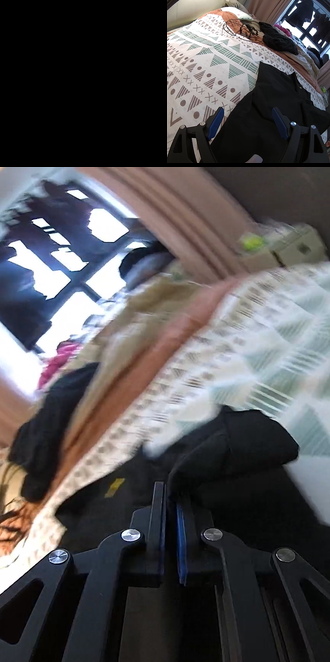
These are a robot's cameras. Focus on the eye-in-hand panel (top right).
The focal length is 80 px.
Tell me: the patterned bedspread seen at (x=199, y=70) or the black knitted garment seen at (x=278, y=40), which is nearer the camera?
patterned bedspread
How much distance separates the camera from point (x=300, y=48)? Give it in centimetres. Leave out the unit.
111.2
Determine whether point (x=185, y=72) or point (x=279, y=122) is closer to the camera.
point (x=279, y=122)
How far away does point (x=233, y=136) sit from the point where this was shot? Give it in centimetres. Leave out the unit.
12.9
